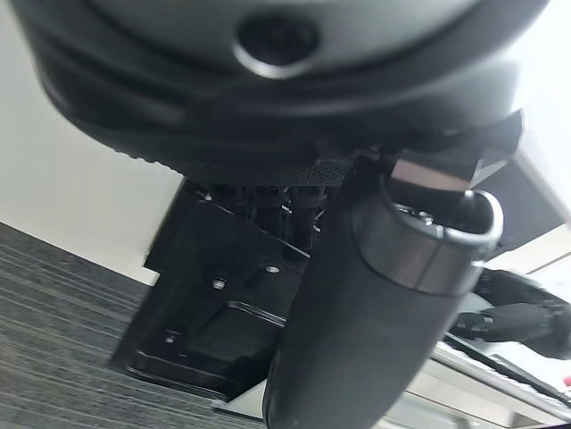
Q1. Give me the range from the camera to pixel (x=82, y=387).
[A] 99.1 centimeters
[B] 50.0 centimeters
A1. [B] 50.0 centimeters

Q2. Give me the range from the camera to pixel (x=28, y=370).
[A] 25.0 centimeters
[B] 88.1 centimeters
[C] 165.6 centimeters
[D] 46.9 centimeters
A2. [D] 46.9 centimeters

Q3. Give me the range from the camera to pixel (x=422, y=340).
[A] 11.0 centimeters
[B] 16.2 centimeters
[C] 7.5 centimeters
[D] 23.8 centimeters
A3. [C] 7.5 centimeters

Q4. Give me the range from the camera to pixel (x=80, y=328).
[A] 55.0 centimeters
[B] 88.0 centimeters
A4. [A] 55.0 centimeters

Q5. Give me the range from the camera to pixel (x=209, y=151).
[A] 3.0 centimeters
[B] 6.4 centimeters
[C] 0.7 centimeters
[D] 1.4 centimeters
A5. [B] 6.4 centimeters

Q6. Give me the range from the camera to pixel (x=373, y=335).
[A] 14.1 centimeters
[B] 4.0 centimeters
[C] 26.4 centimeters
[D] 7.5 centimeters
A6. [D] 7.5 centimeters

